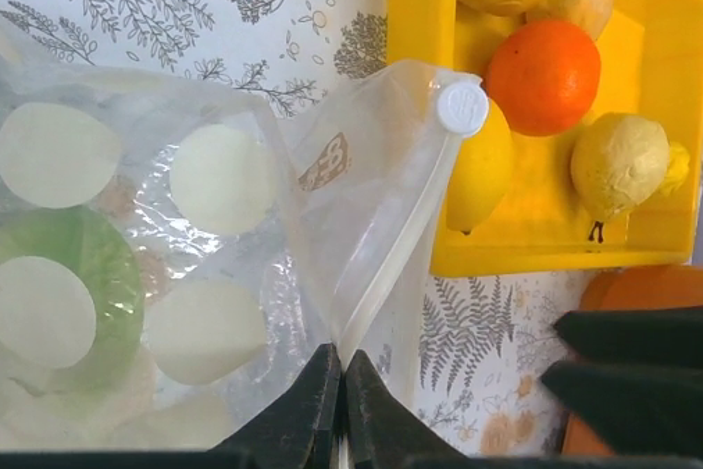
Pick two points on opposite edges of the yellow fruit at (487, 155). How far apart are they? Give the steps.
Physical size ≈ 7.5 cm
Edge pixels: (463, 231), (502, 112)
Size in the image = √((502 - 463)² + (231 - 112)²) = 125 px
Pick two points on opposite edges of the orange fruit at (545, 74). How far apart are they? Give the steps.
Physical size ≈ 7.5 cm
Edge pixels: (516, 31), (578, 122)
Size in the image = √((578 - 516)² + (122 - 31)²) = 110 px
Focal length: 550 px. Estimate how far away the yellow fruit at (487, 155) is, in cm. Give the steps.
Depth = focal length · physical size / size in the image = 550 · 7.5 / 125 = 33.0 cm
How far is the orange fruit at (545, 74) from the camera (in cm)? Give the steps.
Depth = focal length · physical size / size in the image = 550 · 7.5 / 110 = 37.5 cm
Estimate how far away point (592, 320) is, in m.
0.224
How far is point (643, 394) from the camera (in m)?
0.185
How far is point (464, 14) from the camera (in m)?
0.375
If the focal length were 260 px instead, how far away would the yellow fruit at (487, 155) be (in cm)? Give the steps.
Depth = focal length · physical size / size in the image = 260 · 7.5 / 125 = 15.6 cm
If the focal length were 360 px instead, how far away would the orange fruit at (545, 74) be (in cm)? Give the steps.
Depth = focal length · physical size / size in the image = 360 · 7.5 / 110 = 24.5 cm
